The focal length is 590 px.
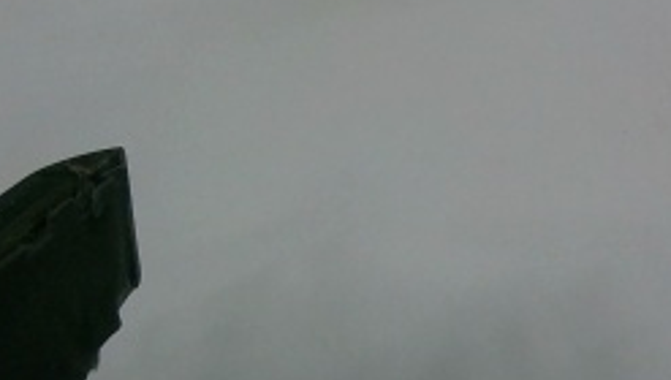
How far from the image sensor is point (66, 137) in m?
0.226

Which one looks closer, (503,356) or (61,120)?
(503,356)

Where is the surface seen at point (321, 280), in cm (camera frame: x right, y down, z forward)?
(-0.4, 2.7, 18.1)

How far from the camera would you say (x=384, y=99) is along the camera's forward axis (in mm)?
235

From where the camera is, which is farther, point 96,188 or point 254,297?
point 254,297

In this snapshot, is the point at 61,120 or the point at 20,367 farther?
the point at 61,120

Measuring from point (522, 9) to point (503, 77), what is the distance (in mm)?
55

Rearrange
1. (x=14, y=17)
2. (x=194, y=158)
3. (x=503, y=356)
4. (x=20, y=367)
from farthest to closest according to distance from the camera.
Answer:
1. (x=14, y=17)
2. (x=194, y=158)
3. (x=503, y=356)
4. (x=20, y=367)

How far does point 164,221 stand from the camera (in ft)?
0.651

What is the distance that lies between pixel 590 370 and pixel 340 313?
0.071 m

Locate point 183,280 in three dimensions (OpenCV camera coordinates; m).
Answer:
(-0.046, 0.027, 0.183)

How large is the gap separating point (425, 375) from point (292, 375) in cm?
3.6

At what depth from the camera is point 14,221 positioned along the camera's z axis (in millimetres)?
70

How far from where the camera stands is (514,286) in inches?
6.97

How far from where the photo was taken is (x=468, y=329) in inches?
6.64

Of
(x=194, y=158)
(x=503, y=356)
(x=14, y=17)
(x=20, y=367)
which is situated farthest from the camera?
(x=14, y=17)

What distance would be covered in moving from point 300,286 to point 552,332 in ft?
0.244

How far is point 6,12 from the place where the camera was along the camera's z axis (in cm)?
28.4

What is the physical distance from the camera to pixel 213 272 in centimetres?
18.5

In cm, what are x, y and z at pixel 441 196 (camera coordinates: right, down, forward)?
(3.7, 0.2, 20.1)

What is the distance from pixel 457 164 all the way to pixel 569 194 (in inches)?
1.56

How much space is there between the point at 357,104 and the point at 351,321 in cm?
9.5

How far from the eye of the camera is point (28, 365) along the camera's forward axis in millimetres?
68
